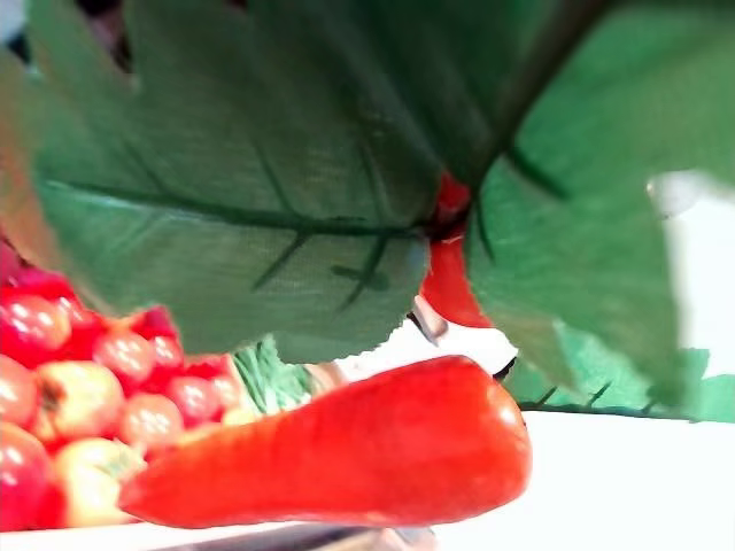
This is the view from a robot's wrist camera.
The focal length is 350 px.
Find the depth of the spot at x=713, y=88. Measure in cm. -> About 4.0cm.
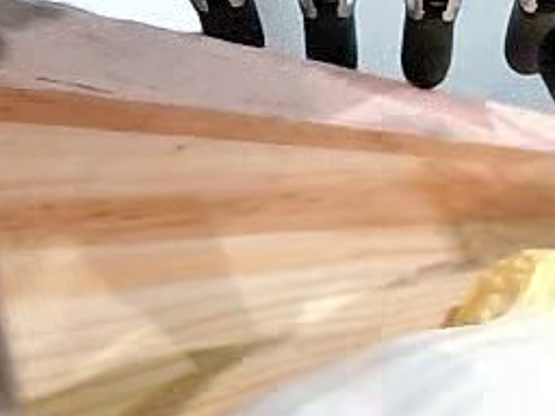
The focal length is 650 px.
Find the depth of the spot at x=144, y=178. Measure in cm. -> About 13.2cm.
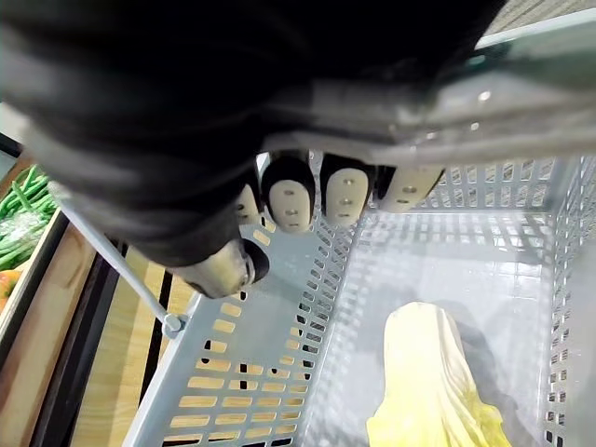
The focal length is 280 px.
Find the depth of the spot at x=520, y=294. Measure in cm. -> About 24.6cm.
